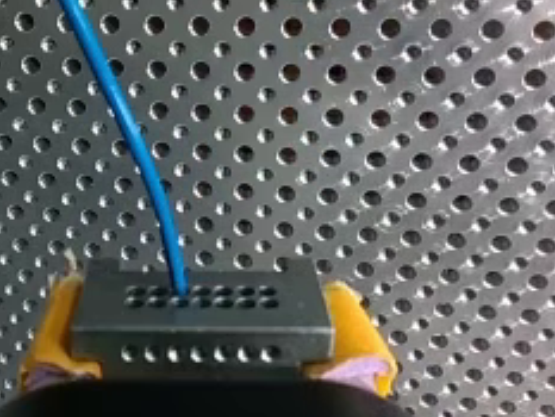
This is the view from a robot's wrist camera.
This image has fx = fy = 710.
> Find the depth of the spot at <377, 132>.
32.9cm
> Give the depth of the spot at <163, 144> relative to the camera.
34.3cm
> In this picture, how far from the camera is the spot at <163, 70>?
32.5cm
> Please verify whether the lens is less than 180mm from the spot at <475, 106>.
no
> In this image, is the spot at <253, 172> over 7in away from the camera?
yes
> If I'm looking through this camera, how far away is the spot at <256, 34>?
31.1cm
